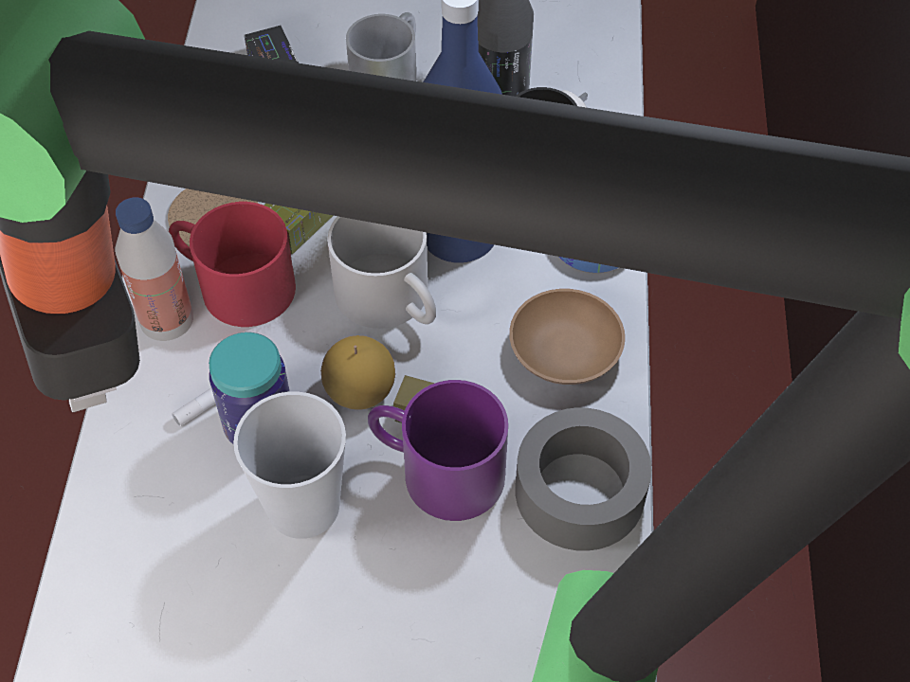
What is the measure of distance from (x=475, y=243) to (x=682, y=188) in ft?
2.63

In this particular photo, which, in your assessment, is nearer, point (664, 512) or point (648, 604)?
point (648, 604)

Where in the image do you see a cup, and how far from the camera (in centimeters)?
(293, 456), 112.3 centimeters

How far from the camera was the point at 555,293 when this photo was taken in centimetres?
123.4

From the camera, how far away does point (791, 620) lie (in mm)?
1771

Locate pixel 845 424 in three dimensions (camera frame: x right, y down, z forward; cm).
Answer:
(16.1, 3.5, 53.9)

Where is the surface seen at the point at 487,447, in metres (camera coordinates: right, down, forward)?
(0.029, 0.095, 1.162)

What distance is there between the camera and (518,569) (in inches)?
43.25

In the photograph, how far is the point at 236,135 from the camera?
0.51 meters

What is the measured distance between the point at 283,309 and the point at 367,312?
3.38 inches

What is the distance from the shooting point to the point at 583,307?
1238 millimetres

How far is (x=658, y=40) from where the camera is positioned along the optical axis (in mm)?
2430

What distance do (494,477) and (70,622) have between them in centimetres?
36.7

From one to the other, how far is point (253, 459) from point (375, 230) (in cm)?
28.6

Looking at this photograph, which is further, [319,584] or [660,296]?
[660,296]

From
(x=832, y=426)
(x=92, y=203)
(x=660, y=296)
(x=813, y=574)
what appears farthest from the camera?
(x=660, y=296)

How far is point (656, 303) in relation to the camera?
81.86 inches

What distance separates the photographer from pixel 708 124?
2.31 meters

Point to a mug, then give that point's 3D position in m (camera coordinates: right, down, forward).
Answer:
(379, 290), at (-0.069, -0.046, 1.193)
